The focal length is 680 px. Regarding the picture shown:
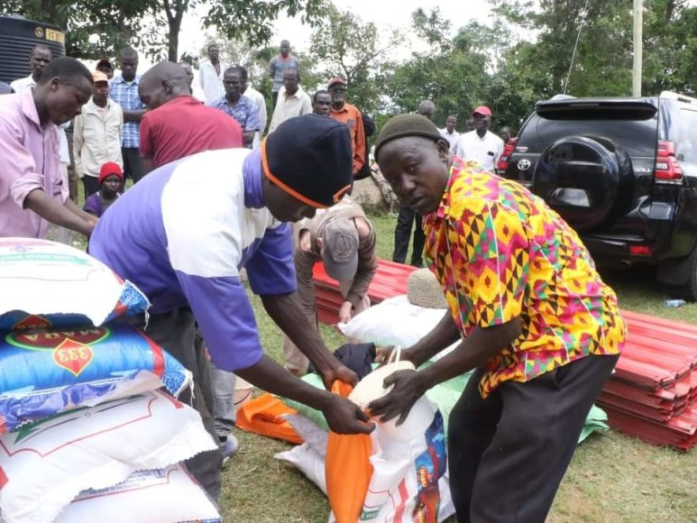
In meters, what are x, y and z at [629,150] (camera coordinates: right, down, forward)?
(2.50, -0.99, 6.05)

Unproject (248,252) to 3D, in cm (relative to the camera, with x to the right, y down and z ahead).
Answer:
(-30, -3, 204)

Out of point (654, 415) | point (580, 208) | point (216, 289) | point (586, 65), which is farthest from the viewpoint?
point (586, 65)

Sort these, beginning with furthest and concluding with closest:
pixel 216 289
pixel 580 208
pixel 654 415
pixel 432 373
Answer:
pixel 580 208 → pixel 654 415 → pixel 432 373 → pixel 216 289

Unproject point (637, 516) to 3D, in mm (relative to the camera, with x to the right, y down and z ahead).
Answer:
(1270, 1121, 2999)

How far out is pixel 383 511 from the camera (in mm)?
2581

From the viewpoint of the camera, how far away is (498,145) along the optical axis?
912 cm

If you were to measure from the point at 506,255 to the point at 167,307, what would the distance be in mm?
1081

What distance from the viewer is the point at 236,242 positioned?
1.79 meters

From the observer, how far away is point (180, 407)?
1.98m

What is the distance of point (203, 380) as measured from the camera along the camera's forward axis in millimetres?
2663

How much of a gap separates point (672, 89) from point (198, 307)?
84.8 feet

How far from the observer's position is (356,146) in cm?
736

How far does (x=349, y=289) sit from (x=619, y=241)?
9.64ft

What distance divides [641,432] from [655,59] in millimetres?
22932

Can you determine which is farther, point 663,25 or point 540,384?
point 663,25

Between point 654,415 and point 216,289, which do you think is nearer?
point 216,289

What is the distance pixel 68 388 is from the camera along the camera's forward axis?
1709mm

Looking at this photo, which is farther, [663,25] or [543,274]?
[663,25]

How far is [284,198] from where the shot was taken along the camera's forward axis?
1792 millimetres

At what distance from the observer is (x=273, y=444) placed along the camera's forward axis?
11.6 ft

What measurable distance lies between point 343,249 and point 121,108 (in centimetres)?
390

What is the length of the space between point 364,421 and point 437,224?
26.6 inches
